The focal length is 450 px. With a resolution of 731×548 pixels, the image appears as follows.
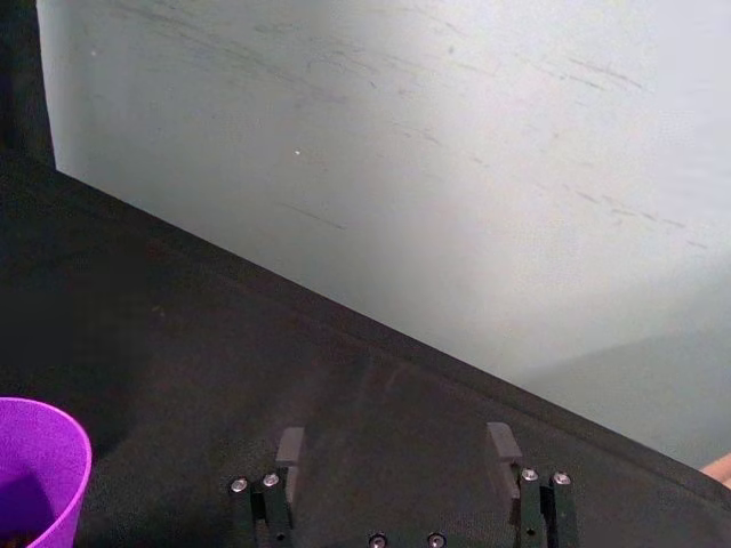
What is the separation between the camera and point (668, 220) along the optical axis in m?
0.578

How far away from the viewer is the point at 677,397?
0.659m

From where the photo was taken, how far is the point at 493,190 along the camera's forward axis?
634 millimetres

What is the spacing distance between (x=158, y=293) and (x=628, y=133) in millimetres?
568

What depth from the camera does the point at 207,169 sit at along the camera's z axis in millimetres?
769

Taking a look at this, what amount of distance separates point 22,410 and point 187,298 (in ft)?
0.700

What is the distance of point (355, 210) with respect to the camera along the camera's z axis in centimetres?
71.0

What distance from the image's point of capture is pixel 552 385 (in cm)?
71.6

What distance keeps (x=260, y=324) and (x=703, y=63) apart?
570 mm

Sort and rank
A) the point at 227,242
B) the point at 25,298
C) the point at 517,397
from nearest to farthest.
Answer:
the point at 25,298 → the point at 517,397 → the point at 227,242

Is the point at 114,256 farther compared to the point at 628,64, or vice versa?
the point at 628,64

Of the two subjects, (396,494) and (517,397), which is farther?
(517,397)

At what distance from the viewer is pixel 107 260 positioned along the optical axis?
37.6 centimetres

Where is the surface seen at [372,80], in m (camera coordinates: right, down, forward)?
(0.012, -0.275, 0.633)

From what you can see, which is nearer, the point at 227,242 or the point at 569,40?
the point at 569,40

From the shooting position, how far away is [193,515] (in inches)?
8.92

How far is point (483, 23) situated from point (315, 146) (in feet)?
0.941

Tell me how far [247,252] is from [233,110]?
0.791 feet

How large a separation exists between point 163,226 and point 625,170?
0.558m

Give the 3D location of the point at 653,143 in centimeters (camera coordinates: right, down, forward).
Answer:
(36.0, -16.4, 55.4)

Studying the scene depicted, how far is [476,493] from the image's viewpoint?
11.32 inches

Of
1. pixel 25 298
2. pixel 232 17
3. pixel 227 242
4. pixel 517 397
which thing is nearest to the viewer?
pixel 25 298

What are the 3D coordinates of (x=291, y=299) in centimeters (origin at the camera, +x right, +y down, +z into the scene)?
(-6.5, 2.2, 40.6)
